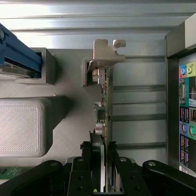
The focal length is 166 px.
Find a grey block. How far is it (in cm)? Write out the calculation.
Location: (18, 127)
Endpoints: (29, 97), (30, 157)
Size in the image = √((30 - 29)² + (157 - 97)²) = 60 px
True size ≈ 2.9 cm
Distance = focal length × true size / size in the image = 166 × 2.9 / 60 = 8.0 cm
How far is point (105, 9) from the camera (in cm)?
22.1
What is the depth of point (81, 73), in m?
0.218
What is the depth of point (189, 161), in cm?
19.0
